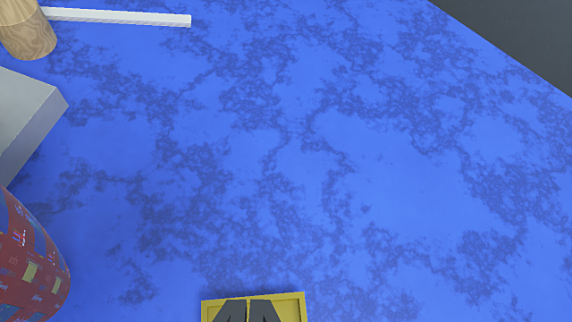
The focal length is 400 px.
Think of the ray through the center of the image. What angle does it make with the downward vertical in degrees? 28°
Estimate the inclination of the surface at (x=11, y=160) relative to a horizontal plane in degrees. 90°
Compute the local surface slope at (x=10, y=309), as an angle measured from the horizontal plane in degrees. 85°
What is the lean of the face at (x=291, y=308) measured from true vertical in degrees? 90°
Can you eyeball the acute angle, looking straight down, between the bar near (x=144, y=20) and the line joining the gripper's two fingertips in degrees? 2°
